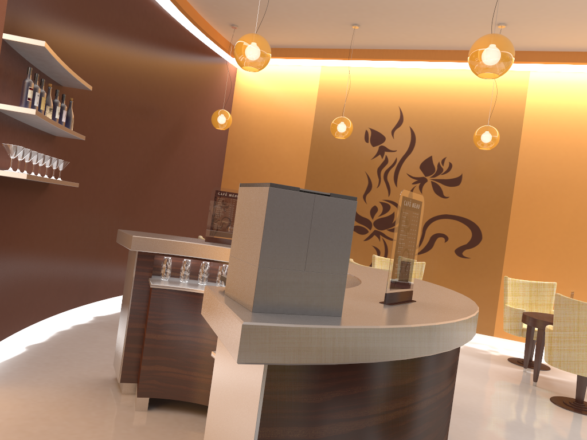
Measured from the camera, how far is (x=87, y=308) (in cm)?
590

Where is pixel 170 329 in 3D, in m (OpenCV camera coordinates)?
(-0.79, 0.71, 3.28)

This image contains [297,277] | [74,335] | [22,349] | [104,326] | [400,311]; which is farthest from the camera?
[104,326]

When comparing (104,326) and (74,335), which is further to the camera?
(104,326)

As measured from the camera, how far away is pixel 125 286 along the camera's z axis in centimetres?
375

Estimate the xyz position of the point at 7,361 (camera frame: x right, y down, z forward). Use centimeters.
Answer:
(-215, 107, 382)

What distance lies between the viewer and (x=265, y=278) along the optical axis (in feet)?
4.35

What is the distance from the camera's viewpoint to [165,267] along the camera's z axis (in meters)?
3.44

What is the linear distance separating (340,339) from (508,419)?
346 centimetres

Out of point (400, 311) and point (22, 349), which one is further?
point (22, 349)

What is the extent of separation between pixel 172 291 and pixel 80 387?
1.01m

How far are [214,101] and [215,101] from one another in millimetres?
37

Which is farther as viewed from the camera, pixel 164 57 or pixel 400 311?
pixel 164 57

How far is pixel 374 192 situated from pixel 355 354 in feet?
21.8

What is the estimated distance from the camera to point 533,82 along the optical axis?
23.4ft

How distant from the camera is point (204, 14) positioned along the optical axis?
705cm

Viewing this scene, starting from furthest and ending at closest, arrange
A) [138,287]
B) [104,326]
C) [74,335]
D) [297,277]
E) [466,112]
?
[466,112] > [104,326] > [74,335] > [138,287] > [297,277]

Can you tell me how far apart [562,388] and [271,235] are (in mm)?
5125

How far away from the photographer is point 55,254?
482 centimetres

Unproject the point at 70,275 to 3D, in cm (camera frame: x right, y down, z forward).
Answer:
(-228, 57, 521)

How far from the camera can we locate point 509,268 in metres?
7.12

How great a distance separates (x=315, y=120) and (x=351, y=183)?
121 cm

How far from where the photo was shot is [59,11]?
13.8 ft
